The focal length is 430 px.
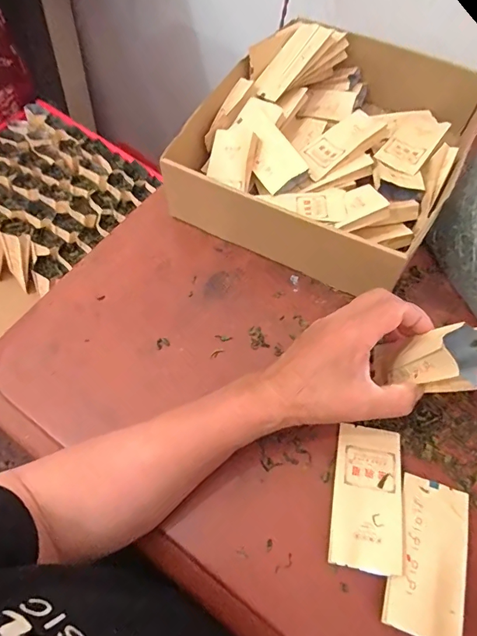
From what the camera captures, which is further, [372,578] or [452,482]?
[452,482]

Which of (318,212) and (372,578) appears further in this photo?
(318,212)

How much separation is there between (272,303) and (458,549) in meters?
0.261

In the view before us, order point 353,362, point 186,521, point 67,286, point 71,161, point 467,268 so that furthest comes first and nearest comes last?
1. point 71,161
2. point 67,286
3. point 467,268
4. point 186,521
5. point 353,362

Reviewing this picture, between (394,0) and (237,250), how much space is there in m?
0.515

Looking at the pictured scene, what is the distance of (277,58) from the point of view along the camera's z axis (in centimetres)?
52.6

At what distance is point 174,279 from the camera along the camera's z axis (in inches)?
18.12

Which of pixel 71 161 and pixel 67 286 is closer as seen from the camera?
pixel 67 286

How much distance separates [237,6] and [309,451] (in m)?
1.155

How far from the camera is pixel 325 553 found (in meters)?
0.333

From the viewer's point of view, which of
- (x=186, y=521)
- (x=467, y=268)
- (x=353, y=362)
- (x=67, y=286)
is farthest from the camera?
(x=67, y=286)

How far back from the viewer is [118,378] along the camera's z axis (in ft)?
1.363

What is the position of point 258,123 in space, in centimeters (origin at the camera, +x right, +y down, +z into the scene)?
(2.3, -22.3, 49.0)

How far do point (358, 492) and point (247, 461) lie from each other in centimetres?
9.4

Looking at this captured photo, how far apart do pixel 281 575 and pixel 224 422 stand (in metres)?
0.131

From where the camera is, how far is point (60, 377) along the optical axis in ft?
1.375

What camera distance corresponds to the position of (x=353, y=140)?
0.488m

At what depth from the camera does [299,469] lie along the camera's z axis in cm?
36.4

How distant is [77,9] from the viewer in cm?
100.5

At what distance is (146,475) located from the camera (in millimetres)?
310

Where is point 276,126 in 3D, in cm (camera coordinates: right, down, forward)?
(4.3, -21.9, 48.6)

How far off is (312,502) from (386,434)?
0.285ft

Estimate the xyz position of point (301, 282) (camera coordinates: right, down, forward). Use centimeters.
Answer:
(6.7, -3.8, 45.5)
